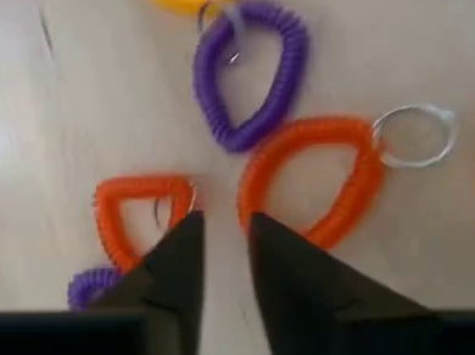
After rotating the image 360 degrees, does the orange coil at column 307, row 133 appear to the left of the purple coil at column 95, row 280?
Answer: no
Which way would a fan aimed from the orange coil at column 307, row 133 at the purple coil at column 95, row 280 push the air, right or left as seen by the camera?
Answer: left
